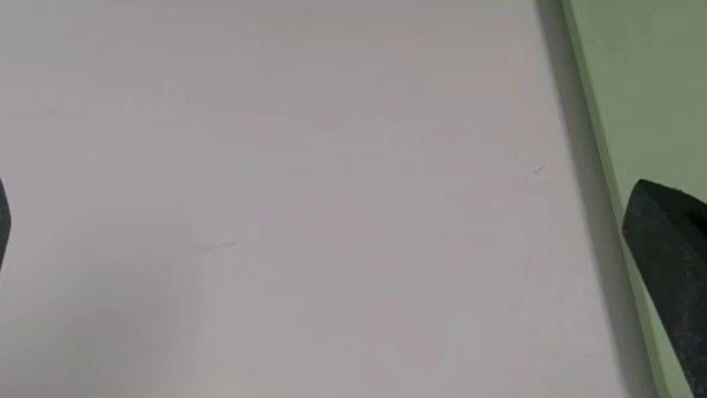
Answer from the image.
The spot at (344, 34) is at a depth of 35 centimeters.
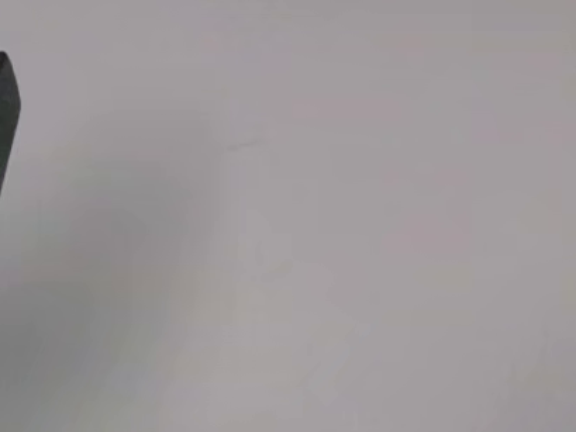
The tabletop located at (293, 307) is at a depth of 30 centimeters.
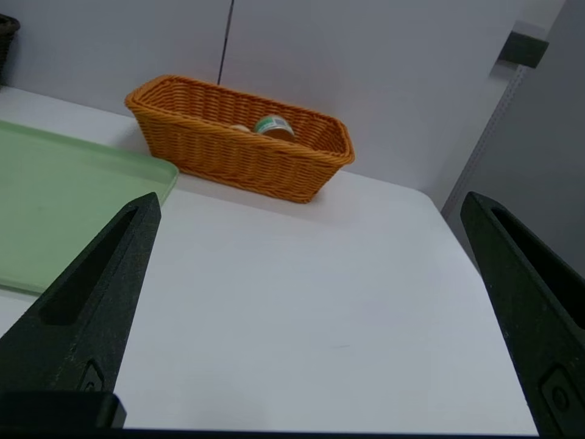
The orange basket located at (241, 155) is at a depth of 49 centimeters.
